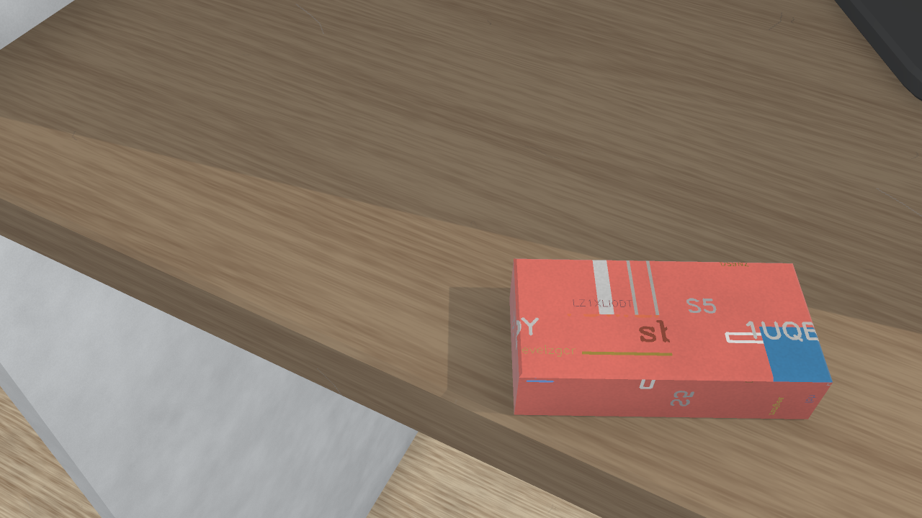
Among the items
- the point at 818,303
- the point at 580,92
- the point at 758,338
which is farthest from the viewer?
the point at 580,92

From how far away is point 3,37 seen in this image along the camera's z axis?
0.33m

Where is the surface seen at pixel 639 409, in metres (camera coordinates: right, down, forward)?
(0.048, 0.041, 0.220)

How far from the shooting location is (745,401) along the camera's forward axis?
8.54 inches

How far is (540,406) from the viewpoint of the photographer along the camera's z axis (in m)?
0.22

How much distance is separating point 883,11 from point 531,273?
217mm

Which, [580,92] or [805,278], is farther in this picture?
[580,92]

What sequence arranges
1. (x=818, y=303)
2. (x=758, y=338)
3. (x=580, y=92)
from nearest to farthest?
(x=758, y=338), (x=818, y=303), (x=580, y=92)

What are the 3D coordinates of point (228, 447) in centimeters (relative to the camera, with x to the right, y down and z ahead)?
(-17.9, 14.5, 63.1)

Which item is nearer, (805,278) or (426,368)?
(426,368)

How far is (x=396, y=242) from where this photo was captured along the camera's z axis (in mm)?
264

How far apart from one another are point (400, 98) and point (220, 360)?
0.33 m

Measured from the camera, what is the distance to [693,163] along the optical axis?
0.29m

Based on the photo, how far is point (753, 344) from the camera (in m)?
0.22

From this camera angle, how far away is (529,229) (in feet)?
0.88

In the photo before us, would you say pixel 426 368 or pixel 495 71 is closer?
pixel 426 368

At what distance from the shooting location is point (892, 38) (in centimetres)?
32.6

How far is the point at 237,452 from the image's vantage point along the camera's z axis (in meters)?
0.65

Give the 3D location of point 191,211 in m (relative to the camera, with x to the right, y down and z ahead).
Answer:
(-0.089, -0.016, 0.271)

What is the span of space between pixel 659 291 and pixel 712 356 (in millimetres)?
24

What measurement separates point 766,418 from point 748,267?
1.67 inches

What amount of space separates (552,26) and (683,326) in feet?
0.57

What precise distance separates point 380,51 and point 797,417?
0.21 meters
